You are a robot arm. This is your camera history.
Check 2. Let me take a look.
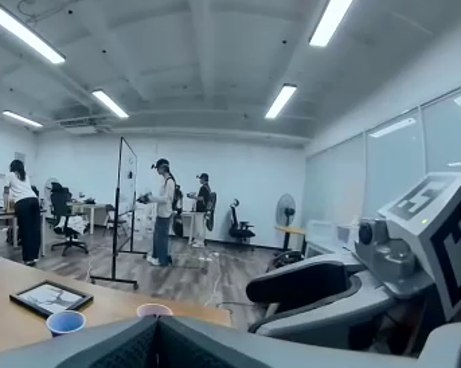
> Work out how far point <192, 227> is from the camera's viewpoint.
~15.4 ft
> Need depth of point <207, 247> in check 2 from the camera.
~15.2 ft
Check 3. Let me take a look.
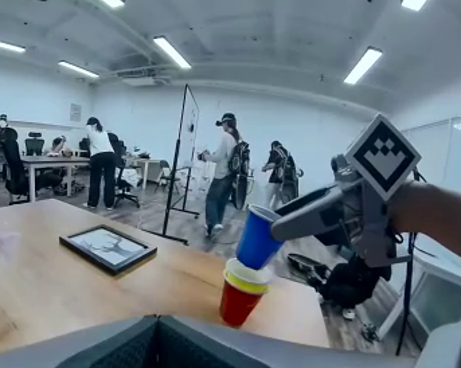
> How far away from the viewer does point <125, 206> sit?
~10.3 ft
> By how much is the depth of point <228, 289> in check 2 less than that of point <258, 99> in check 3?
8.7 ft
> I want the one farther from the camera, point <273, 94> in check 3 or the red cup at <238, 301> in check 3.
point <273, 94> in check 3
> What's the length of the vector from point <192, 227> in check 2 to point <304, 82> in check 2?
~13.1 ft
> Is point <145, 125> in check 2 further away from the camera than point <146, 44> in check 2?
yes
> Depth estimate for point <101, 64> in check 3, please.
~15.5 ft
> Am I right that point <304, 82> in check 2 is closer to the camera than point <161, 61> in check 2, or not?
no
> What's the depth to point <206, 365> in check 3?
~0.2 ft
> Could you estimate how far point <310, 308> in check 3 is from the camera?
~1.3 ft
